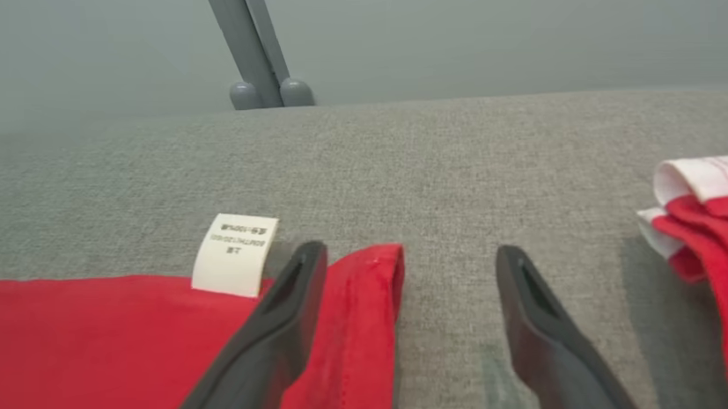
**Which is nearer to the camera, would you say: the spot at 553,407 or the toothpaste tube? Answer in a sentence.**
I can't see the toothpaste tube here.

**Which is farther from the spot the photo was taken from, the spot at 397,136 or the spot at 620,325? Answer in a sentence.**
I'd go with the spot at 397,136.

